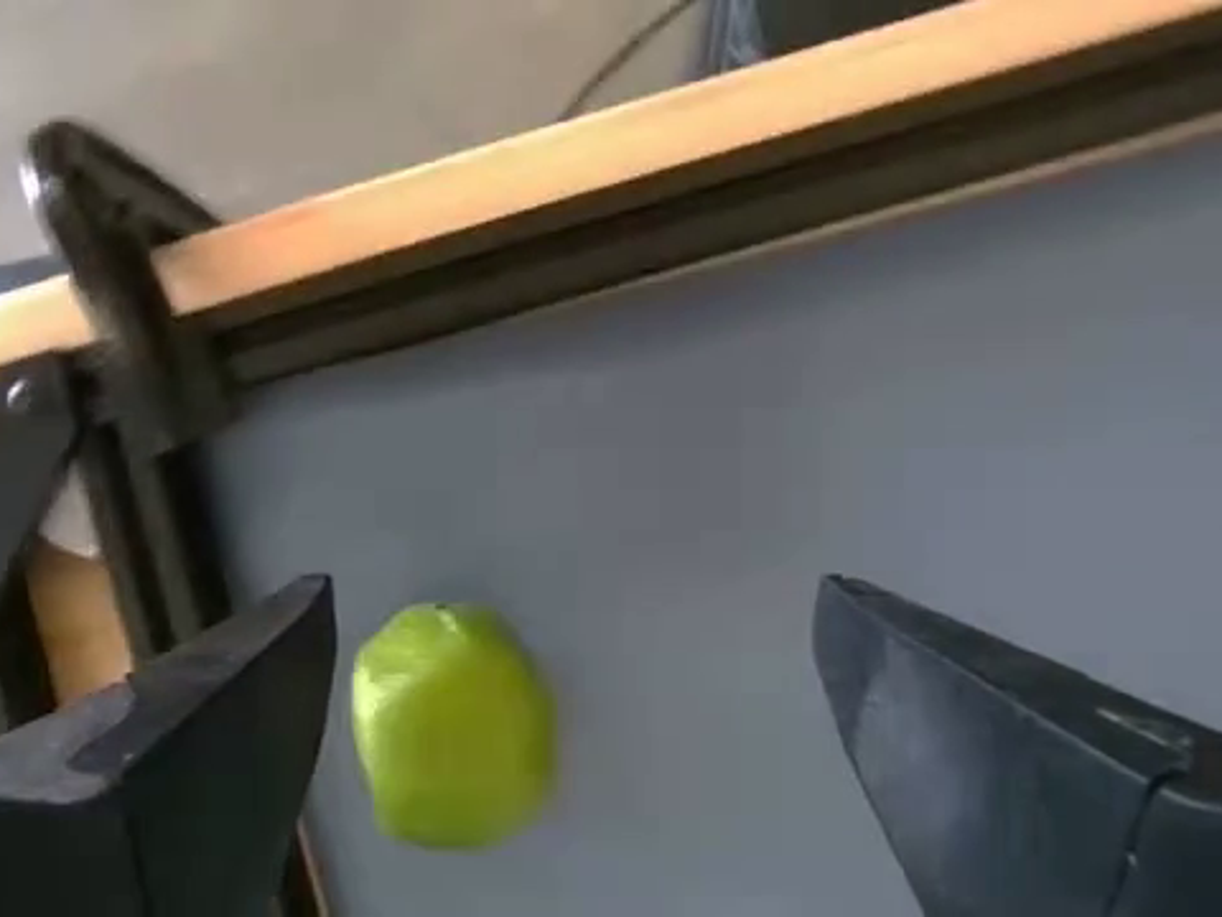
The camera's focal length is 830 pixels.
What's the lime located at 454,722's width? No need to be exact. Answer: Roughly 4 centimeters.
